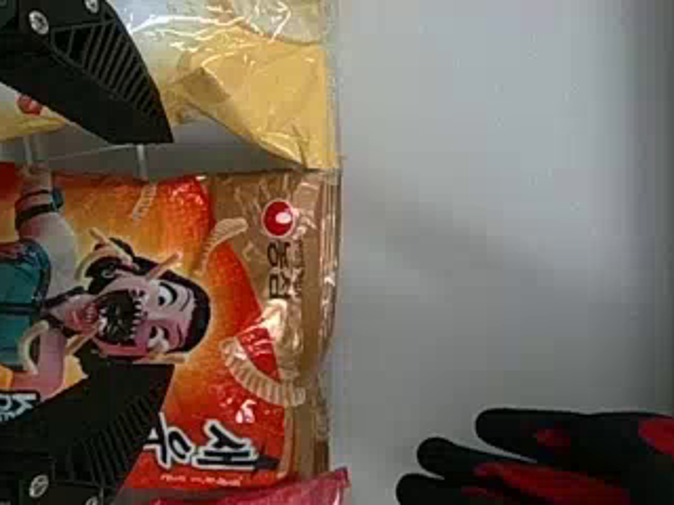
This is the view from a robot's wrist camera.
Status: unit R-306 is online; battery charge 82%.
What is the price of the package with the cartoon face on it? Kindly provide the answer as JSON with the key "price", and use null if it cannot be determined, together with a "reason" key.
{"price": null, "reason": "The price cannot be determined from the photo."}
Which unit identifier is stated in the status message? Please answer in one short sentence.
The stated unit identifier is R-306.
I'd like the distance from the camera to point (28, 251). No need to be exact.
~19 centimeters
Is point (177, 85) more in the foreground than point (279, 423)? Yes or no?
yes
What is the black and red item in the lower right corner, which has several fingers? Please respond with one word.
Glove
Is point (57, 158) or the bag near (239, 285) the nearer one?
the bag near (239, 285)
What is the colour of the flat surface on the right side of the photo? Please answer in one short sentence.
The surface is light grey.
